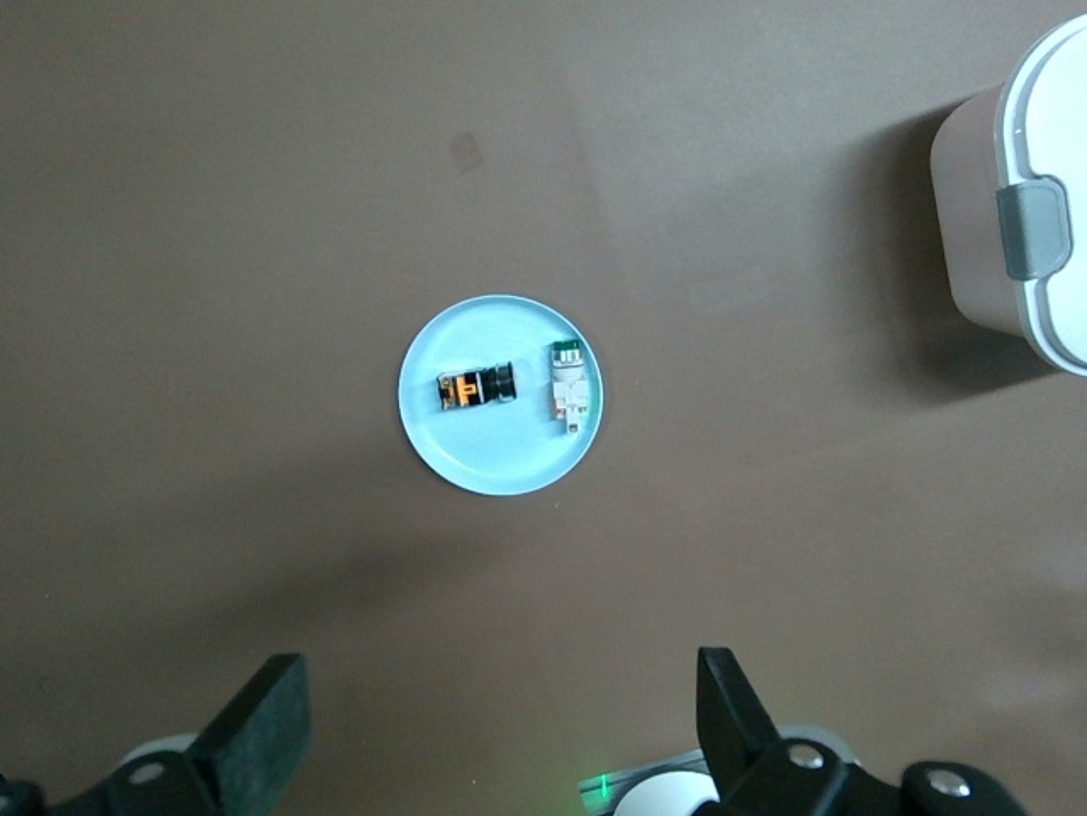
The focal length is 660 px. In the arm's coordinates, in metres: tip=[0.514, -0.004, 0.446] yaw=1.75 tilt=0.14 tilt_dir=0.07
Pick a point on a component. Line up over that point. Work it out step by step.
Component: at (478, 386)
Spot straight below the gripper: (544, 370)
Error right in the picture ≈ -0.058 m
Error up in the picture ≈ -0.009 m
Picture right, in the arm's axes = (cos(yaw), sin(yaw)) = (cos(1.75), sin(1.75)) = (-0.178, 0.984)
Picture up, in the arm's axes = (-sin(yaw), cos(yaw)) = (-0.984, -0.178)
Move = error right × picture right + error up × picture up = -0.058 × (-0.178, 0.984) + (-0.009) × (-0.984, -0.178) = (0.019, -0.055) m
Goal = tip + move = (0.514, -0.004) + (0.019, -0.055) = (0.533, -0.059) m
Length of the move = √(0.019² + (-0.055)²) = 0.058 m
Already lined up (within 0.02 m)? 0.058 ≥ 0.02, so no
